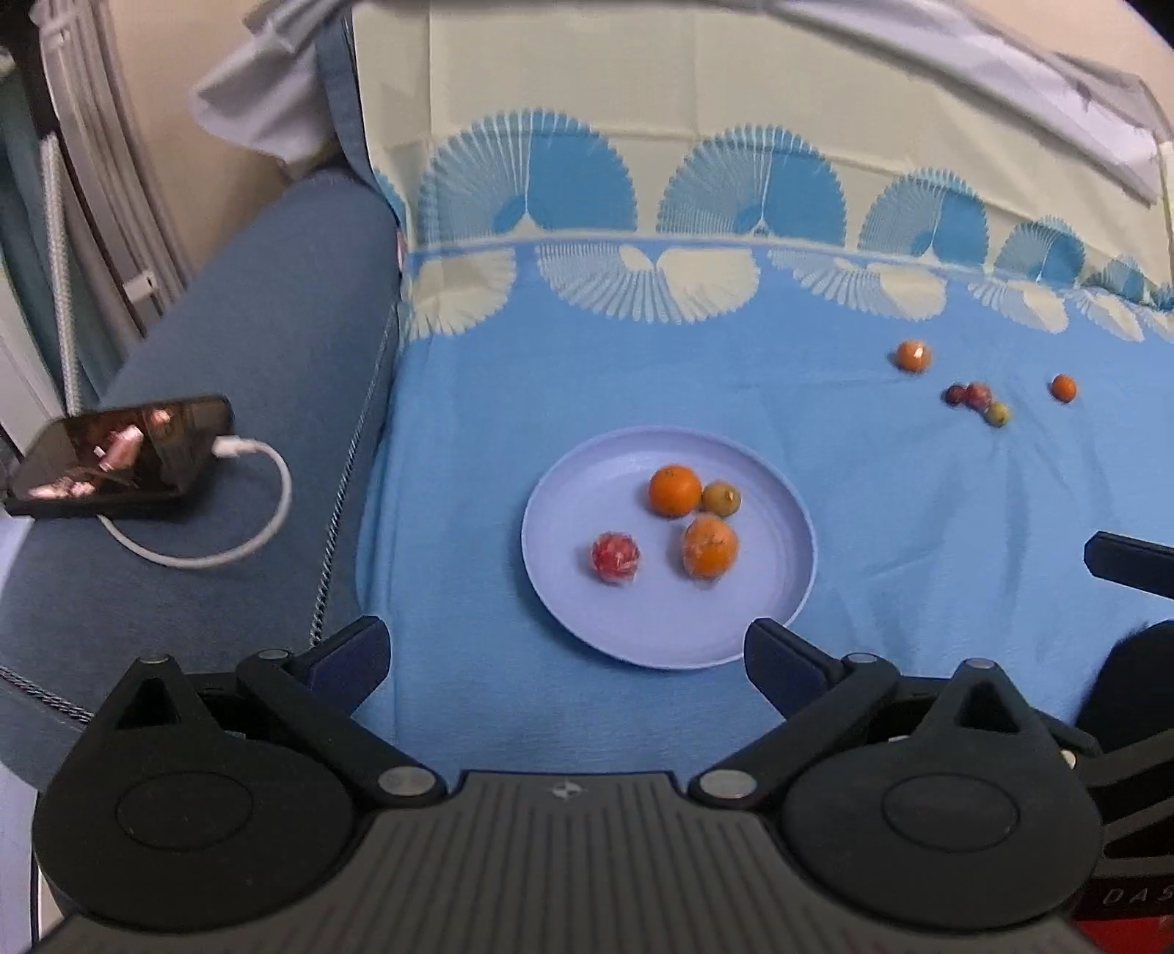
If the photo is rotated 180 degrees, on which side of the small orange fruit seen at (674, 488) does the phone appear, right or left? Right
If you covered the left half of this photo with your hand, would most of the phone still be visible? No
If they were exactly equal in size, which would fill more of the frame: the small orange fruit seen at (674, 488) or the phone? The phone
